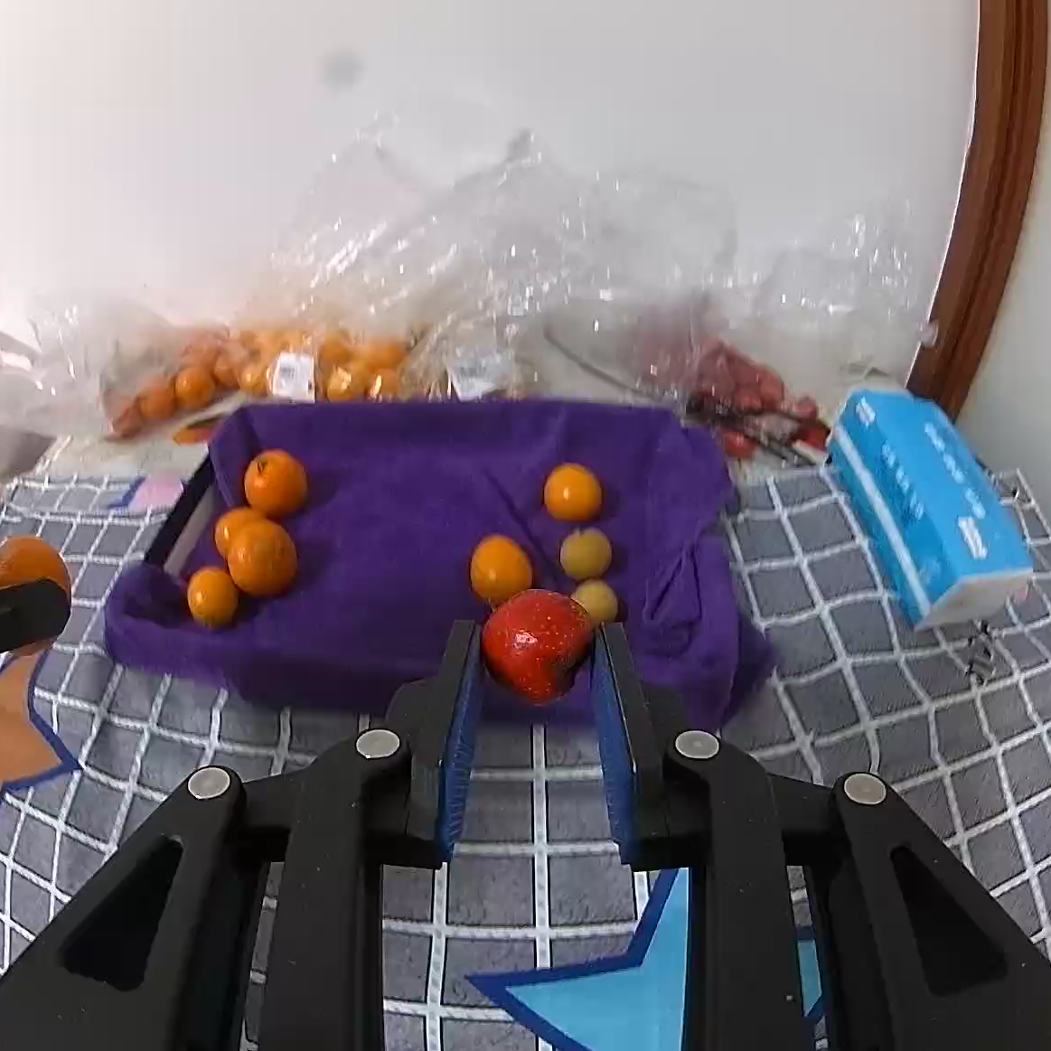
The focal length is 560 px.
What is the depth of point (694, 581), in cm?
27.0
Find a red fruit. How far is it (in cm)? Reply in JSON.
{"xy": [539, 634], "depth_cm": 10.7}
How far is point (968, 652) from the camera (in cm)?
25.1
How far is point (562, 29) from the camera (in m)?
0.327
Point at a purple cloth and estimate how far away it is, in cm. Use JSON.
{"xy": [414, 483], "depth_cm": 36.1}
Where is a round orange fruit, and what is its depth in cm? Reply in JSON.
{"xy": [263, 553], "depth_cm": 27.9}
